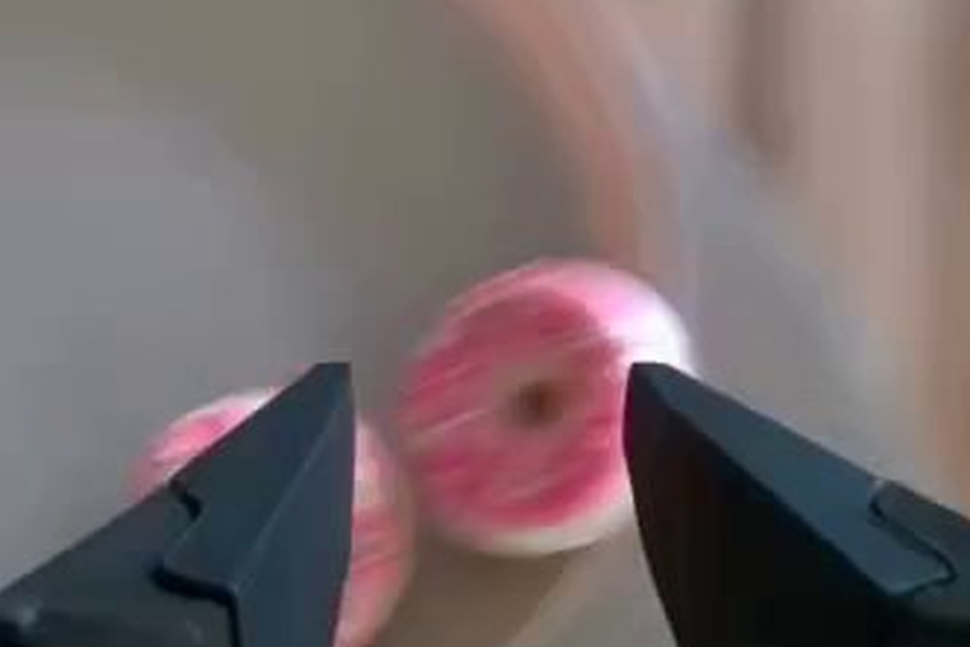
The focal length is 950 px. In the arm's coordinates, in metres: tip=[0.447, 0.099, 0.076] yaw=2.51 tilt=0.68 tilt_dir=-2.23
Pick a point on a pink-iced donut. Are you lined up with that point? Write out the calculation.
Pink-iced donut: pixel (511, 405)
Spot straight below the gripper: (467, 448)
Gap right in the image ≈ 0.008 m
Gap up in the image ≈ 0.007 m
Image right, in the arm's axes = (cos(yaw), sin(yaw)) = (cos(2.51), sin(2.51)) = (-0.807, 0.590)
Image up, in the arm's axes = (-sin(yaw), cos(yaw)) = (-0.590, -0.807)
Move = gap right * image right + gap up * image up = 0.008 * (-0.807, 0.590) + 0.007 * (-0.590, -0.807) = (-0.011, -0.001) m
Goal = tip + move = (0.447, 0.099) + (-0.011, -0.001) = (0.436, 0.098) m
Distance to move = sqrt((-0.011)^2 + (-0.001)^2) = 0.011 m
Lined up (within 0.02 m)? 0.011 < 0.02, so yes
